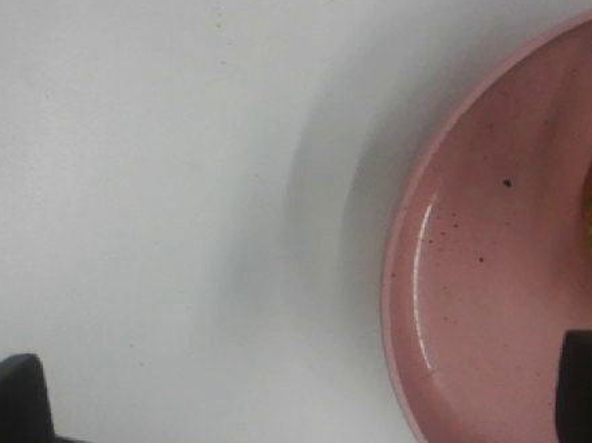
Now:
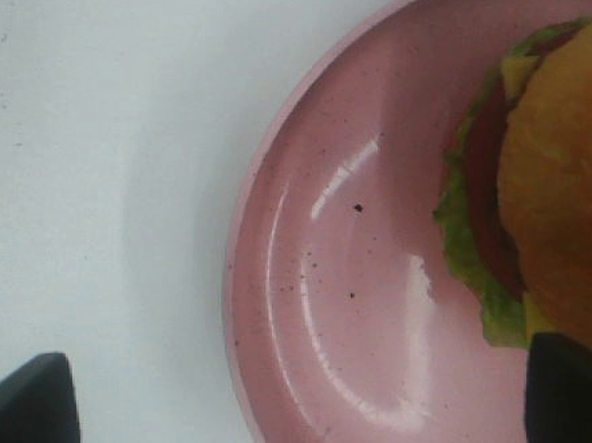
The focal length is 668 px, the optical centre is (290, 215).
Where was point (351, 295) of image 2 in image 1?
[481, 259]
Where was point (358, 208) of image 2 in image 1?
[507, 183]
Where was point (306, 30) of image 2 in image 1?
[501, 17]
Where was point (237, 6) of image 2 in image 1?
out of view
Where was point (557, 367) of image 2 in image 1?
on the gripper
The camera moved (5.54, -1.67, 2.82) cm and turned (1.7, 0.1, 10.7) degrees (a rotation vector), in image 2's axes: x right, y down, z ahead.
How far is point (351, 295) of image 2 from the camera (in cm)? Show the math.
In image 1: (481, 259)
Lens distortion: small
With the camera's turn undone = (481, 259) rotated by (-1.7, -0.1, -10.7) degrees = (487, 243)
Shift in x = 487 - 351 = 136 px
Pixels from centre = 487 - 290 = 197 px
Depth = (focal length * move right - pixels from centre * move ahead) / shift = (668 * 5.54 - 197 * 2.82) / 136 = (3700.72 - 555.54) / 136 = 3145.18 / 136 = 23.1 cm
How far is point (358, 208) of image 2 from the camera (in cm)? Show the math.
In image 1: (507, 183)
Lens distortion: small
With the camera's turn undone = (507, 183) rotated by (-1.7, -0.1, -10.7) degrees = (497, 163)
Shift in x = 497 - 358 = 139 px
Pixels from centre = 497 - 290 = 207 px
Depth = (focal length * move right - pixels from centre * move ahead) / shift = (668 * 5.54 - 207 * 2.82) / 139 = (3700.72 - 583.74) / 139 = 3116.98 / 139 = 22.4 cm
